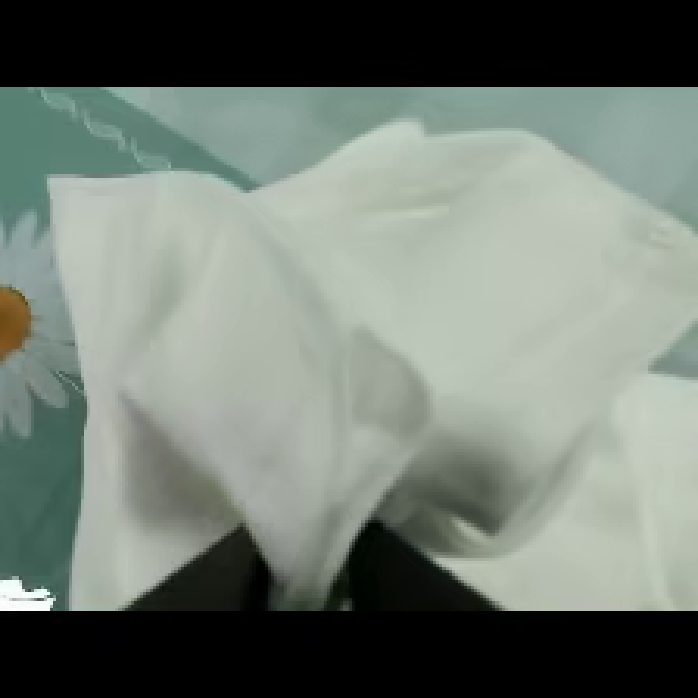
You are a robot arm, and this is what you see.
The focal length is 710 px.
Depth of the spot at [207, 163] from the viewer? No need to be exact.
14 in
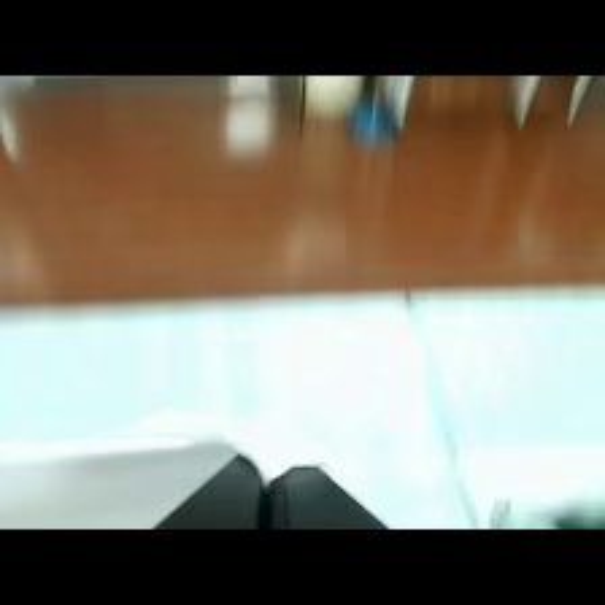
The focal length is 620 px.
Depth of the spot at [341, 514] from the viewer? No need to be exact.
5 in
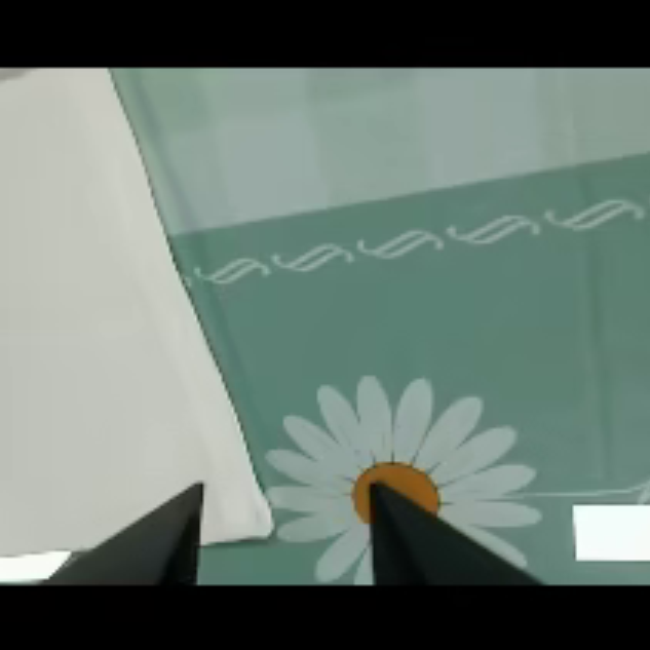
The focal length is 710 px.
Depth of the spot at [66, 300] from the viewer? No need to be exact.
13 in
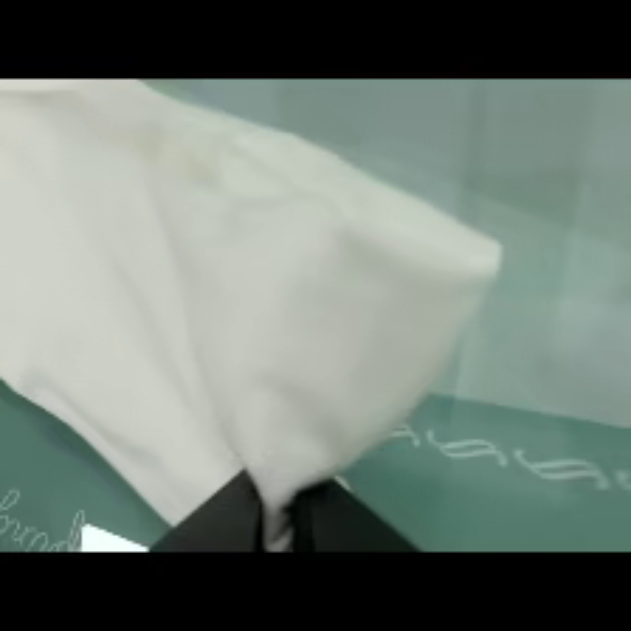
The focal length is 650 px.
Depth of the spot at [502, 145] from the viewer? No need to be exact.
8 in
